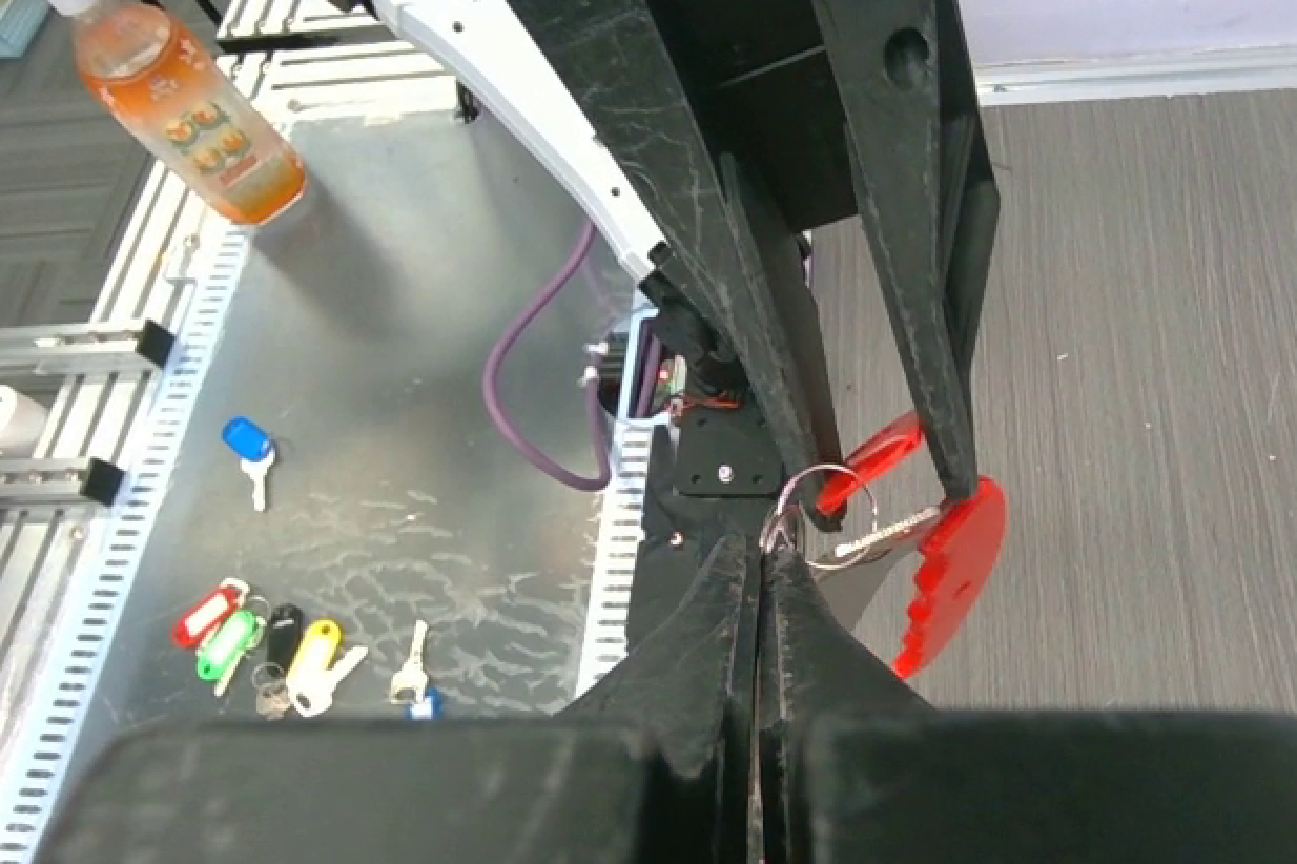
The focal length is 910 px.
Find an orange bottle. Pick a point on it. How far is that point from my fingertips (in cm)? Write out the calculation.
Where the fingertips would meet: at (760, 563), depth: about 14.9 cm
Orange bottle: at (150, 72), depth: about 61.4 cm
Ahead = object depth - fingertip depth = 61.4 - 14.9 = 46.5 cm
Right of the fingertips: about -42.7 cm
Down from the fingertips: about -27.8 cm
Straight-line distance = sqrt(ahead^2 + right^2 + down^2) = sqrt(46.5^2 + (-42.7)^2 + (-27.8)^2) = 69.0 cm
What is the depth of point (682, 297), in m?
0.493
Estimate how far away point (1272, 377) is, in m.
0.565
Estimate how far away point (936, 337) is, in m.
0.164
